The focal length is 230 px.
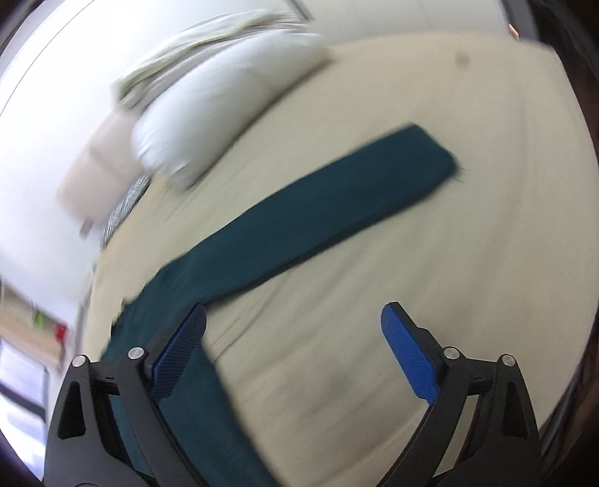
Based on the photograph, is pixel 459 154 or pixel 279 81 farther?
pixel 279 81

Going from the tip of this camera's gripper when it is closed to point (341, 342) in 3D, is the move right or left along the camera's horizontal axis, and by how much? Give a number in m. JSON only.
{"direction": "right", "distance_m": 0.038}

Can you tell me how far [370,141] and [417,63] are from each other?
0.32m

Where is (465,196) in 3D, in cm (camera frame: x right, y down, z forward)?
(16.9, -4.6, 17.8)

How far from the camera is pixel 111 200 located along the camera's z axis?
1.42m

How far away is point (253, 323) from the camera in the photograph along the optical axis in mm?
228

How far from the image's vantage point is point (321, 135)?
34.6 cm

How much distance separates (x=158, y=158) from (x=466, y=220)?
58.6 cm

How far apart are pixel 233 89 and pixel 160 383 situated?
57.4 cm

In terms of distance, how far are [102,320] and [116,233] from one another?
0.84 m

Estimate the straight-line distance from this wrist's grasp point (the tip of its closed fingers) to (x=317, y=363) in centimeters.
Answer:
7.9

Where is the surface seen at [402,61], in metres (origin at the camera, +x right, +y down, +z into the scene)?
(0.252, -0.421, 0.368)

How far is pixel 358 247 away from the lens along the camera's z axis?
210mm

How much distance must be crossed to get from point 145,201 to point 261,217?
992 millimetres

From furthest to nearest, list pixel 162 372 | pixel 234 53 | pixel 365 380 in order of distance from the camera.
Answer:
pixel 234 53 → pixel 365 380 → pixel 162 372

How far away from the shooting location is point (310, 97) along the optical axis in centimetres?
46.4

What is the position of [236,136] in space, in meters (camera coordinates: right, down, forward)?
(-0.145, -0.272, 0.532)

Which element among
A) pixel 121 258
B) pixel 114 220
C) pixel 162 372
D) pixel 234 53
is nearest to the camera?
pixel 162 372

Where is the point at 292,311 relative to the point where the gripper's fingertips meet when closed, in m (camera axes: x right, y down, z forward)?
(-0.002, 0.027, 0.085)

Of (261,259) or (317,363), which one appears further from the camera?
(261,259)

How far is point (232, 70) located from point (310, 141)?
309mm

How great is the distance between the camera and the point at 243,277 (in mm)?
261

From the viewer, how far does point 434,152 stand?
20.9cm

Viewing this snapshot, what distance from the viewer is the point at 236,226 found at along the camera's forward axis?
0.32 m

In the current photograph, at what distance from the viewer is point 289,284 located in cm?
23.2

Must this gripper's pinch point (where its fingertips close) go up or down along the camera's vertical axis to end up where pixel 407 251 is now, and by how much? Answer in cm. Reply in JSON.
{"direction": "up", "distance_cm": 2.9}
